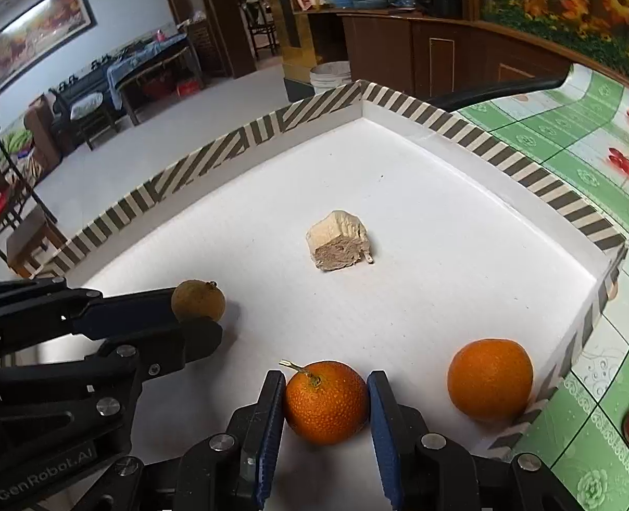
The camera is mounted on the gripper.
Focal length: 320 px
Q1. pixel (418, 390) further from lens than pixel (268, 285)
(yes/no)
A1. no

Q2. What depth would a depth sensor at the camera report for pixel (384, 455)?
A2. Somewhere near 7.6cm.

Q3. From the camera, how far is pixel (584, 318)?
A3. I'd estimate 10.7cm.

Q4. If I'm looking through this camera, how far away is pixel (410, 333)?
A4. 13.6cm, roughly.

Q5. Is pixel (227, 243) further back in the scene than pixel (257, 99)? (yes/no)
A5. no

